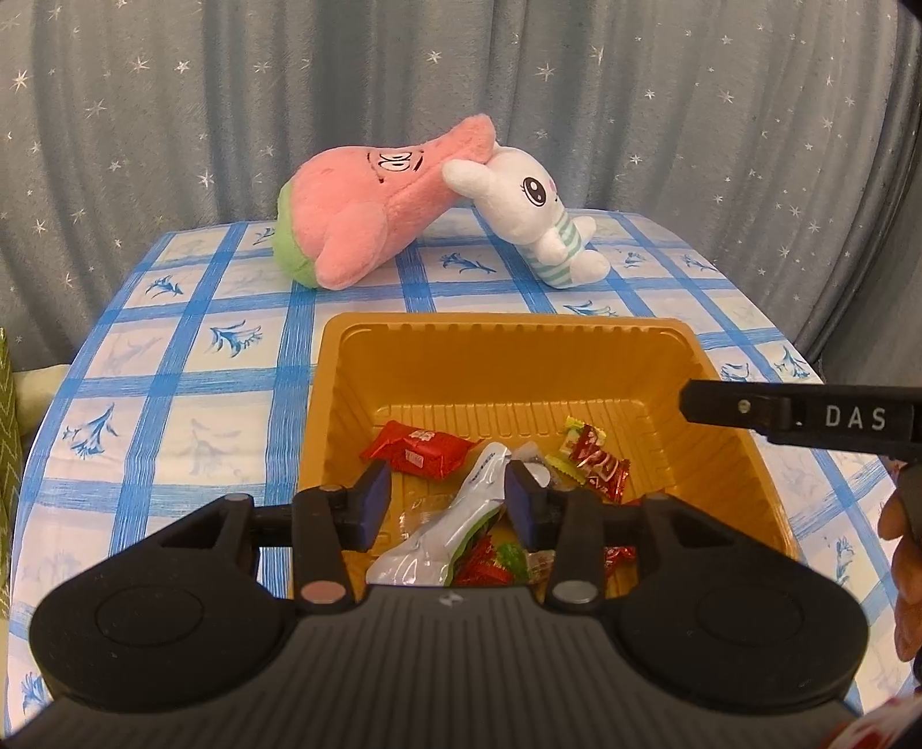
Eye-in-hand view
Guess the length of the red packet seen at (418,456).
0.057 m

Distance between the silver-white packet seen at (456,519) and the gold tray seen at (662,370) please
0.200 m

distance from the red packet seen at (418,456) to the white rabbit plush seen at (536,214)?
0.244 m

The pink plush seen at (369,219) or the red-and-green wrapped sweet: which one is nearer the camera?
The red-and-green wrapped sweet

How wide do my fingers need to spread to hold the red packet seen at (418,456)?
0.029 m

Depth to the gold tray, please.
0.305 m

